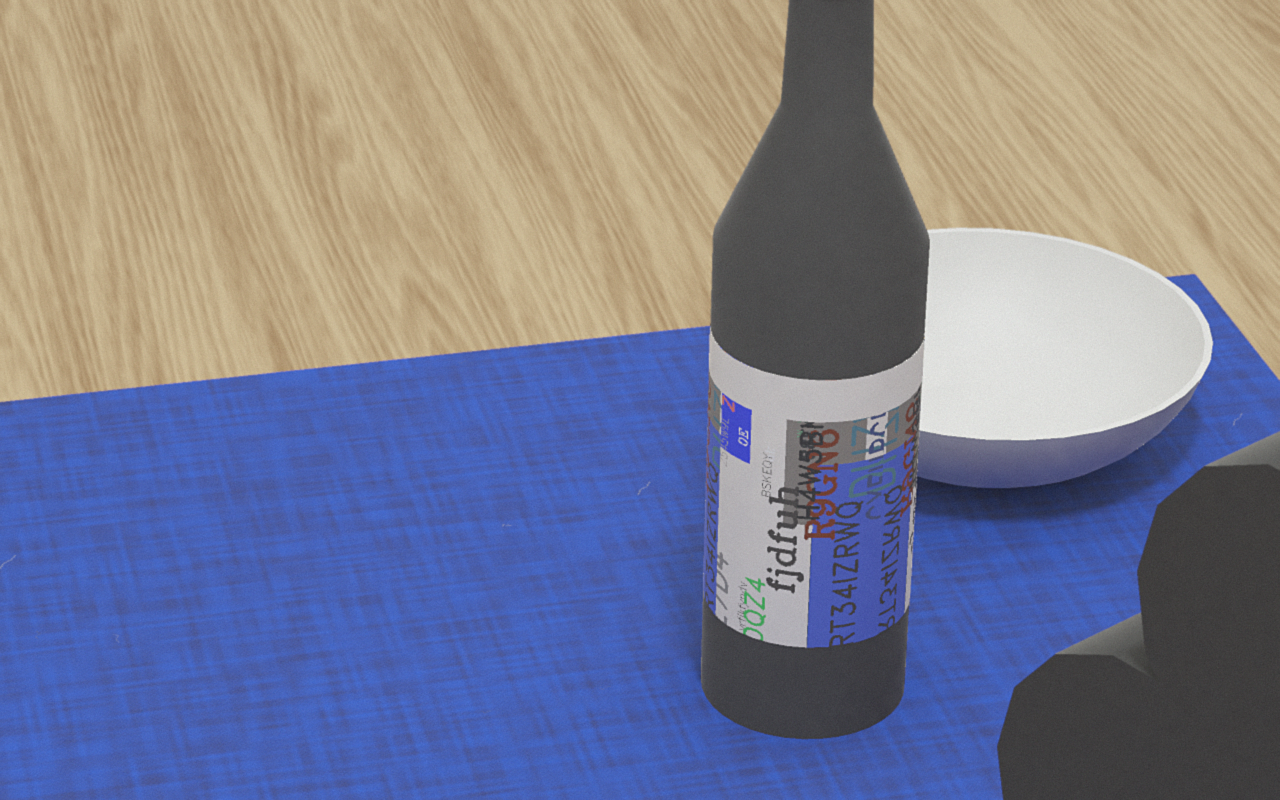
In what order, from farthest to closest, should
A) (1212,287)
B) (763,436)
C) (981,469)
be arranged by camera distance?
1. (1212,287)
2. (981,469)
3. (763,436)

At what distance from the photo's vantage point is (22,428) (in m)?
1.65

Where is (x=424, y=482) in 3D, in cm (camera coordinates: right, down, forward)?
(-8.7, 3.3, 161.2)

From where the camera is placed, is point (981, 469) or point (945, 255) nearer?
point (981, 469)

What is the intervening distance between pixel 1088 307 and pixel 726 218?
1.122ft

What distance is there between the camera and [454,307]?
10.445 feet

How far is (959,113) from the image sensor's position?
3510mm

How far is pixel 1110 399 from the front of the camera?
1.66 meters

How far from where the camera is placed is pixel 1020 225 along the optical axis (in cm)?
332.4

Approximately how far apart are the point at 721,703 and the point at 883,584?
3.14 inches

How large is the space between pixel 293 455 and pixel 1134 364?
351 millimetres

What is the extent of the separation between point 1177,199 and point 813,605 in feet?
6.54

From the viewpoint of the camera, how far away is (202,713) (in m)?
1.47

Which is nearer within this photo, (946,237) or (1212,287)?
(946,237)

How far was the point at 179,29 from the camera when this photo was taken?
11.939ft

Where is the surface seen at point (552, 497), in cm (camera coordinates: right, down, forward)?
(-3.5, 3.9, 160.4)

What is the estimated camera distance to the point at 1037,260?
5.584 ft

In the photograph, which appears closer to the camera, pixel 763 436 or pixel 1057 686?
pixel 1057 686

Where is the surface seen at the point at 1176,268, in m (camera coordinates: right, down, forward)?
(0.437, -0.107, 3.261)

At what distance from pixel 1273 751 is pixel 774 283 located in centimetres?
36.1

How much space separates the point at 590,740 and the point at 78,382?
167.1cm

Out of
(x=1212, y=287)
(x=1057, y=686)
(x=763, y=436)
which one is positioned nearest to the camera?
(x=1057, y=686)

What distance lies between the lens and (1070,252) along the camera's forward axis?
169.6 cm
